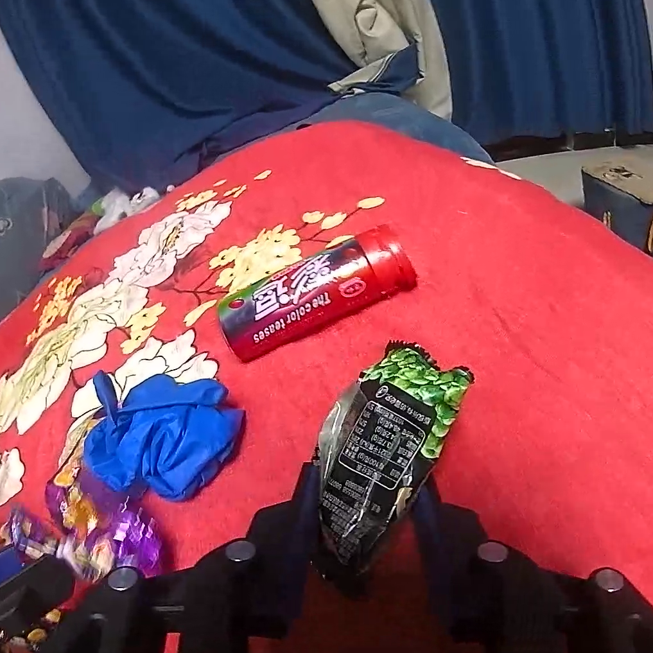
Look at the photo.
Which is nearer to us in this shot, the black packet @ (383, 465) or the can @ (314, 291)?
the black packet
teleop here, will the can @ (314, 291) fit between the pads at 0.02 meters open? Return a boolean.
False
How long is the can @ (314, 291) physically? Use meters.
Best guess, 0.091 meters.
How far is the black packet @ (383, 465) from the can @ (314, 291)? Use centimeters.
Best guess: 9.4 centimeters.
